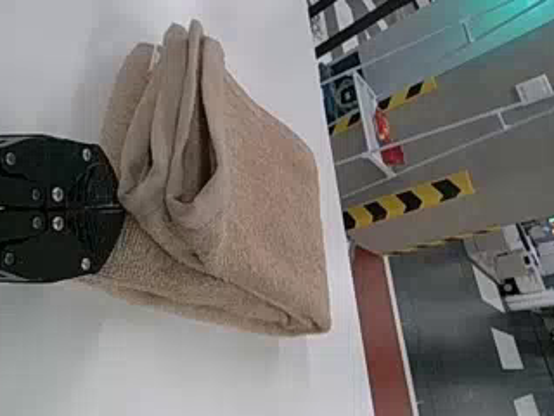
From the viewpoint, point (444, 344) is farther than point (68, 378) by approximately 3.40 metres.
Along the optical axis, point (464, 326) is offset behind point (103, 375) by 4.25 metres.
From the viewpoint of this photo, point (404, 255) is 3.44 metres away.
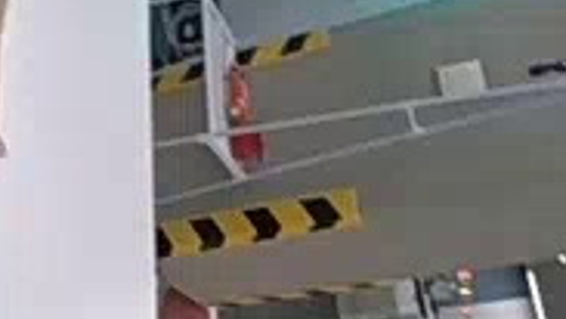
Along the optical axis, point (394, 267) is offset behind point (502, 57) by 0.41 metres.
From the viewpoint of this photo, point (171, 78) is 2.51 metres away.
